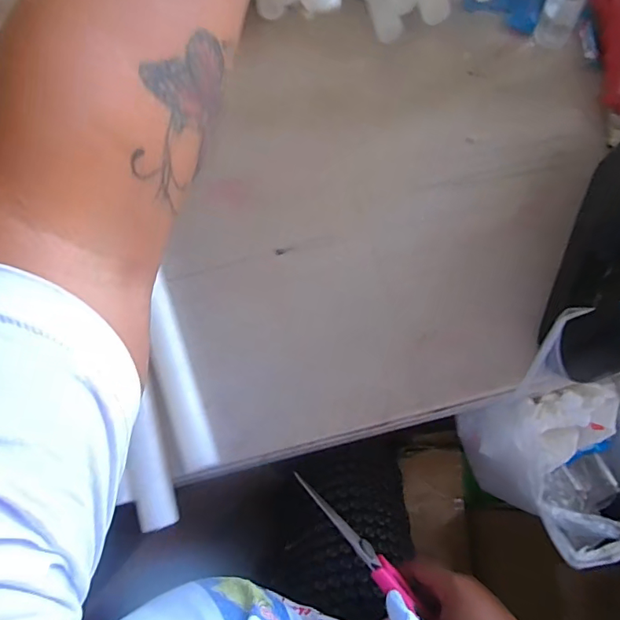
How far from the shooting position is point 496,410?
14.76 inches

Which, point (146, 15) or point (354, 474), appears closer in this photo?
point (146, 15)

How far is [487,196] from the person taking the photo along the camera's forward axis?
385mm

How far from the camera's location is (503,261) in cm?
37.0

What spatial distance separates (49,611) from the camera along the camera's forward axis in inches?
6.04

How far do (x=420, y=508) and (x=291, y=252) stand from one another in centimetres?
61.9

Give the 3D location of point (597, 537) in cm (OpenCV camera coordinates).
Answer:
(22.9, 18.1, 35.9)

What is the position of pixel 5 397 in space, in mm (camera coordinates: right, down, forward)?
(-95, 28, 160)

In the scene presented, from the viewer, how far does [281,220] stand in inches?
15.58

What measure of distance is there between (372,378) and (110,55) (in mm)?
252

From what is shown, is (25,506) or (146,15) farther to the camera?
(146,15)

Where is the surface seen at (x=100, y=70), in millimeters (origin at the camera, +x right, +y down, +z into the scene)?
(-75, -86, 194)

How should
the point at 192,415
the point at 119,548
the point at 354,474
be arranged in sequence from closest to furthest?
the point at 192,415, the point at 119,548, the point at 354,474

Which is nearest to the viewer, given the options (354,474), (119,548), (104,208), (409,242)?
(104,208)

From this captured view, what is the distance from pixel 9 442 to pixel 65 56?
0.134 meters

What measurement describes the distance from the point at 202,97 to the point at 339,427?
0.231 meters

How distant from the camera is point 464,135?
405 mm

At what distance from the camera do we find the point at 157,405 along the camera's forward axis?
0.349 m

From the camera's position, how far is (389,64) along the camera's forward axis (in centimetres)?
43.2

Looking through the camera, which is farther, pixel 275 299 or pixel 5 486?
pixel 275 299

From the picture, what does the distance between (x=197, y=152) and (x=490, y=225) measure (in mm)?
236

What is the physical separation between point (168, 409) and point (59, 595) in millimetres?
189

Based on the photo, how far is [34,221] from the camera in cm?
18.2
